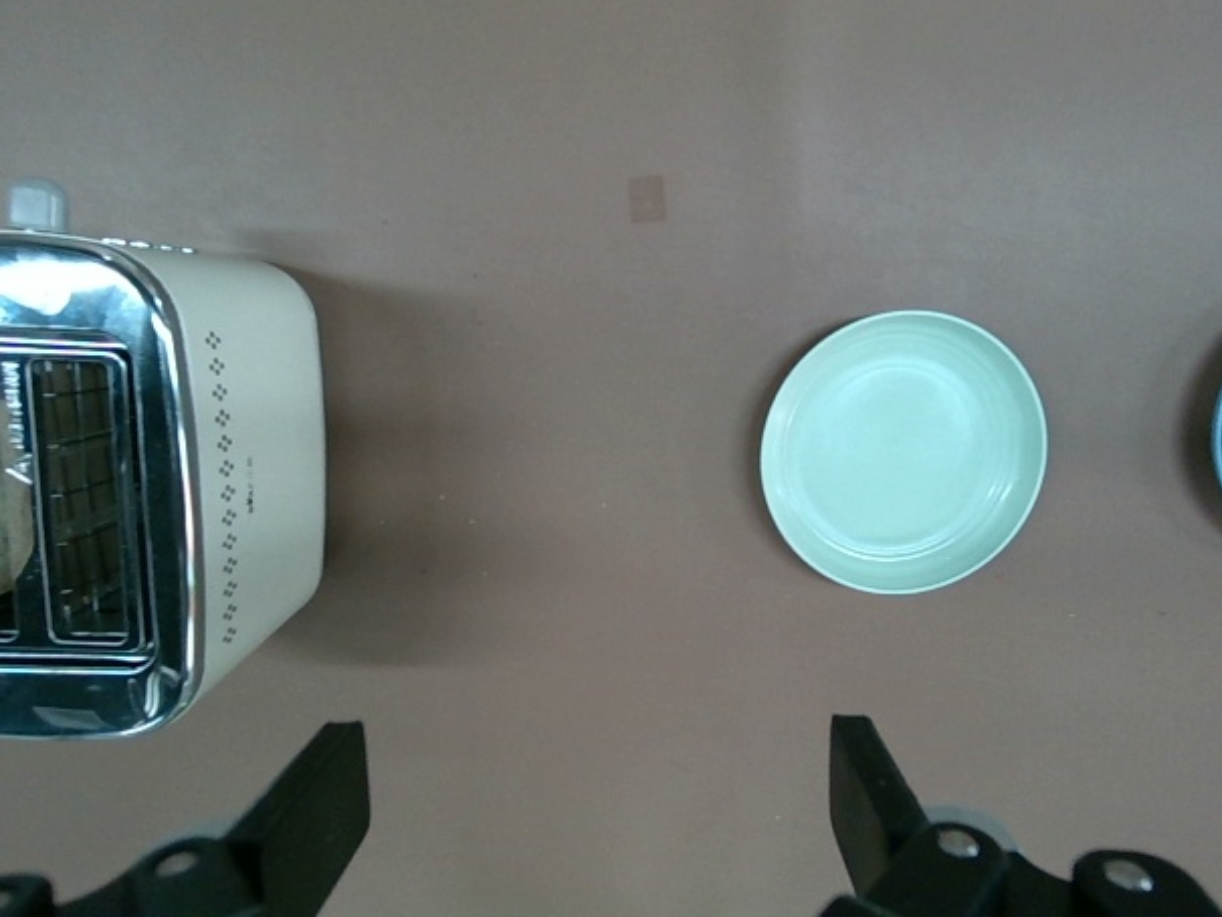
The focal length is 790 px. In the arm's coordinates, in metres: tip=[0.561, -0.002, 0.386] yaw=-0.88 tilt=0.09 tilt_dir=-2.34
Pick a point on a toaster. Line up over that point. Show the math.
Toaster: pixel (164, 376)
Spot straight below the gripper: (632, 429)
Gap right in the image ≈ -0.212 m
Gap up in the image ≈ 0.060 m
Image right, in the arm's axes = (cos(yaw), sin(yaw)) = (cos(-0.88), sin(-0.88)) = (0.637, -0.771)
Image up, in the arm's axes = (-sin(yaw), cos(yaw)) = (0.771, 0.637)
Move = gap right × image right + gap up × image up = -0.212 × (0.637, -0.771) + 0.060 × (0.771, 0.637) = (-0.089, 0.202) m
New position = tip + move = (0.561, -0.002) + (-0.089, 0.202) = (0.472, 0.200) m
Length of the move = √((-0.089)² + 0.202²) = 0.221 m
Lined up already (within 0.02 m)? 0.221 ≥ 0.02, so no
